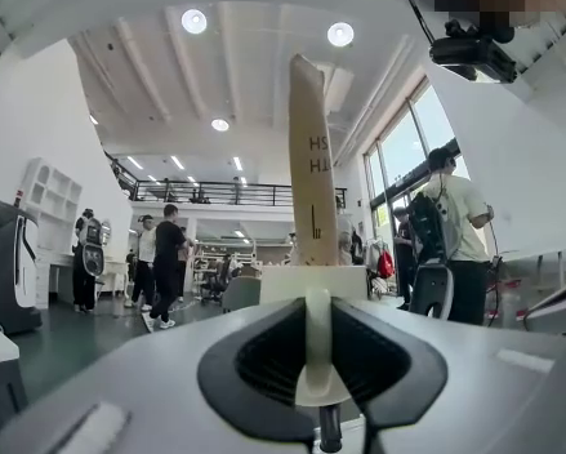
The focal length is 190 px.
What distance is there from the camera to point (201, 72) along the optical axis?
16.610 ft

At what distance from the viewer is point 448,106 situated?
7.041 feet

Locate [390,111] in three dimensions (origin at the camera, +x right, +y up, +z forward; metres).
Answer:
(2.858, 3.146, 4.199)

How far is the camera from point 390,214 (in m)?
4.68

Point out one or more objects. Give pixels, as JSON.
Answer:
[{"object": "tan toiletry tube", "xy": [312, 155]}]

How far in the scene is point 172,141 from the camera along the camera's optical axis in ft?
22.83

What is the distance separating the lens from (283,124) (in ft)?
22.97

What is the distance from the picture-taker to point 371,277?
4736 mm

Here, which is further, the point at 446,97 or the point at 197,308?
the point at 197,308

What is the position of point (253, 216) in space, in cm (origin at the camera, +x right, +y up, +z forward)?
(-101.4, 36.6, 664.5)

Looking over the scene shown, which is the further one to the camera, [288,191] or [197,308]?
[288,191]

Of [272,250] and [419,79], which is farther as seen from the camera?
[272,250]

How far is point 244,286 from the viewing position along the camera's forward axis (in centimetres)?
153.6

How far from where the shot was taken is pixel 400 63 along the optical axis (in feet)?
10.16

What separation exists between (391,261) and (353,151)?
4.33 metres

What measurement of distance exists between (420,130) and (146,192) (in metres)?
8.99

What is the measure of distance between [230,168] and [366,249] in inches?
245.30

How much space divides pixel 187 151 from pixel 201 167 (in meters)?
0.95
